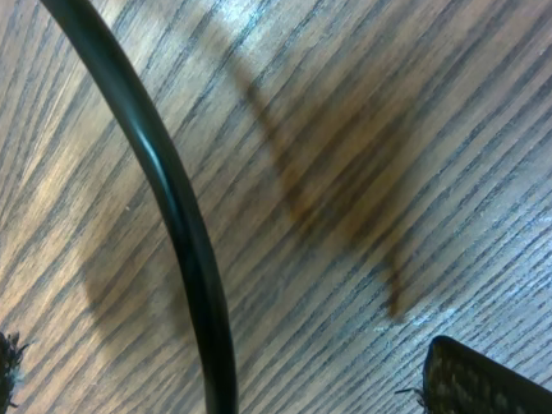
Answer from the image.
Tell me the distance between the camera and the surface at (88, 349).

0.131 metres or so.

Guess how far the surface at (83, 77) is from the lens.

The depth is 0.104 metres.

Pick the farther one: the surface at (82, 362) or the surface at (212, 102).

It's the surface at (82, 362).

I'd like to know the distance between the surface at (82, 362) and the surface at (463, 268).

Just about 0.120 metres.

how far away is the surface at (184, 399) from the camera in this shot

0.133 metres.

